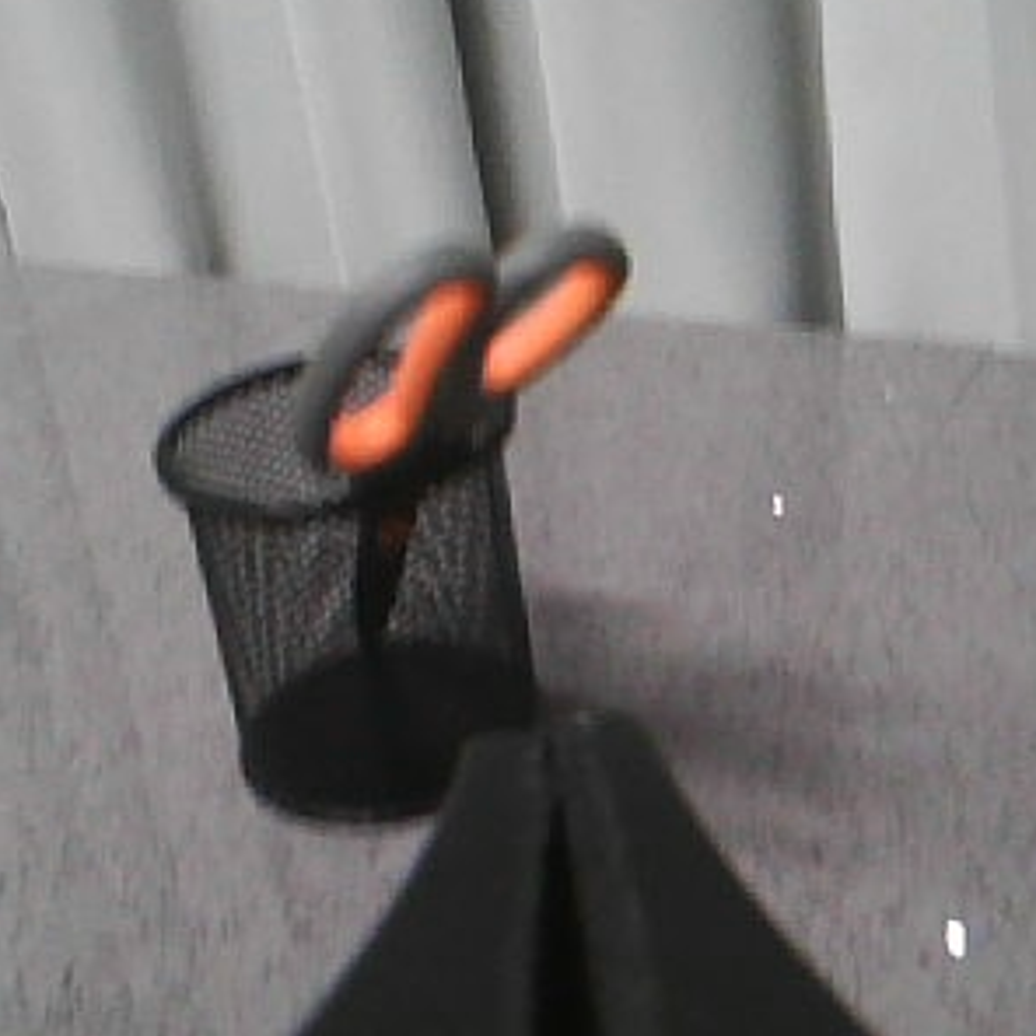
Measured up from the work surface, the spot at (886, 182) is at 0.061 metres.
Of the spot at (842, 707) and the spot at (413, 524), the spot at (842, 707) is lower.
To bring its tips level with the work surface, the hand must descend 0.198 metres.
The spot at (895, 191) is 0.058 metres above the work surface.
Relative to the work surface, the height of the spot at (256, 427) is 0.085 metres.
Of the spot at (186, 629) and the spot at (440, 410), the spot at (440, 410) is higher.
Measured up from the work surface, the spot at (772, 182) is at 0.054 metres.
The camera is 0.277 metres above the work surface.
